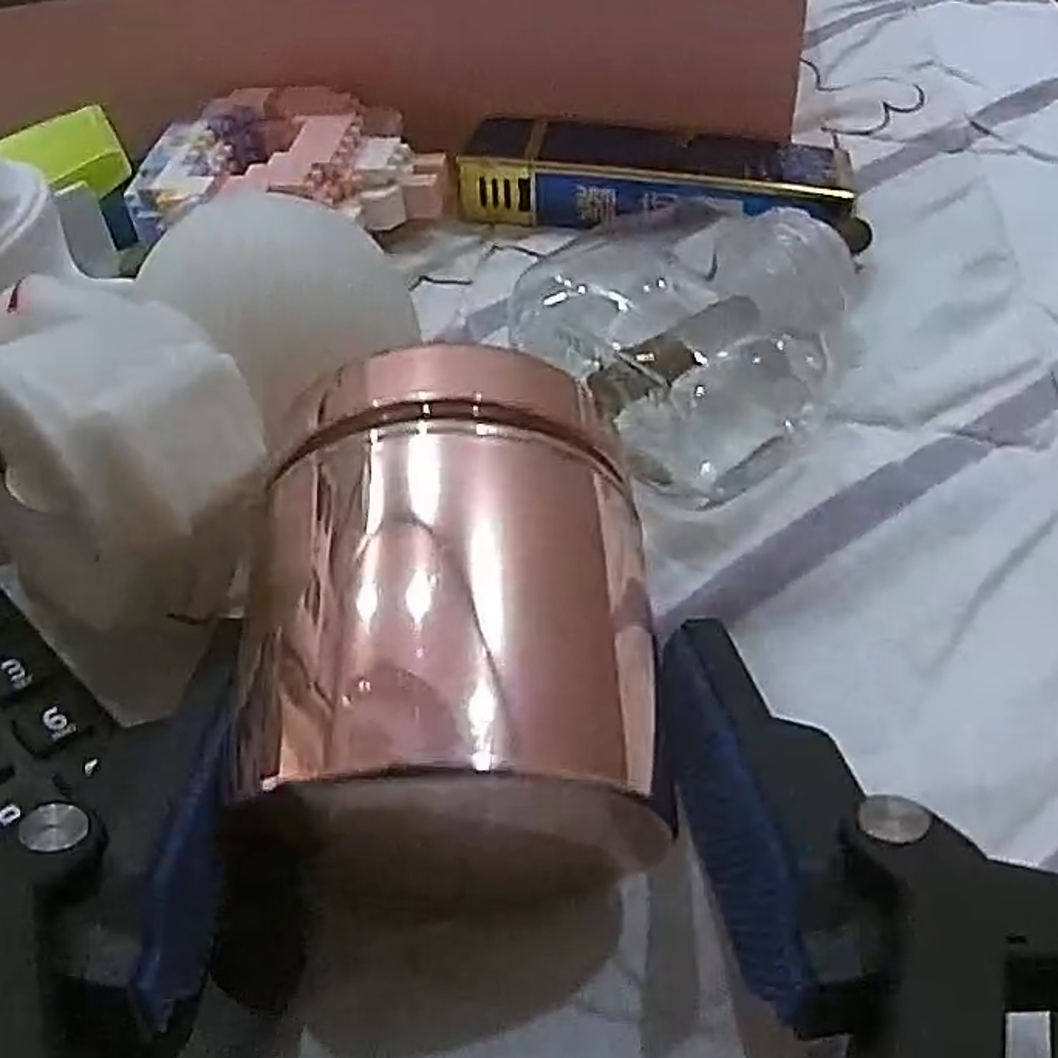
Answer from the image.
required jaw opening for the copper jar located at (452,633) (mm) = 42
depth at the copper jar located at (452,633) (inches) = 3
